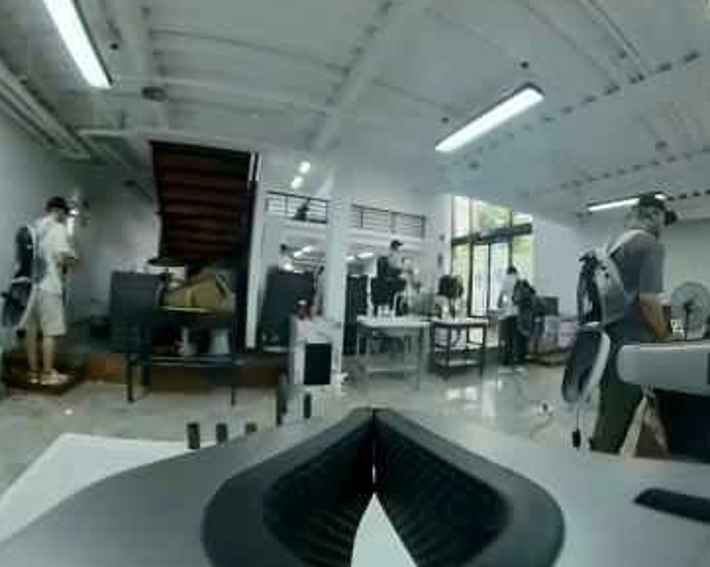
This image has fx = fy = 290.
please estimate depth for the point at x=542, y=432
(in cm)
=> 214.5 cm
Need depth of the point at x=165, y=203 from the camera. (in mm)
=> 3844 mm
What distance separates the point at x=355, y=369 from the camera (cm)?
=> 364.8 cm
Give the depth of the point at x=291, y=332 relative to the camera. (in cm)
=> 313.1 cm
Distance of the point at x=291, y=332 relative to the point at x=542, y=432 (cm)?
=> 258.7 cm
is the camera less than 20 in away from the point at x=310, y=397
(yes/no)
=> no
